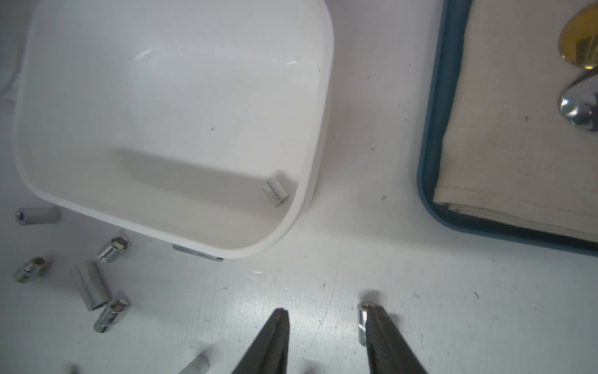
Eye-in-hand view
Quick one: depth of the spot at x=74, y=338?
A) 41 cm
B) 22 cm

B) 22 cm

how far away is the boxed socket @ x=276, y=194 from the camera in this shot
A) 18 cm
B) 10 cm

A) 18 cm

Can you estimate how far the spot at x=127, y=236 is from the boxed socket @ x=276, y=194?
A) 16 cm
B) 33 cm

A) 16 cm

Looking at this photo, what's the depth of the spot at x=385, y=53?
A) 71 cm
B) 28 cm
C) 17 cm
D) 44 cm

C) 17 cm

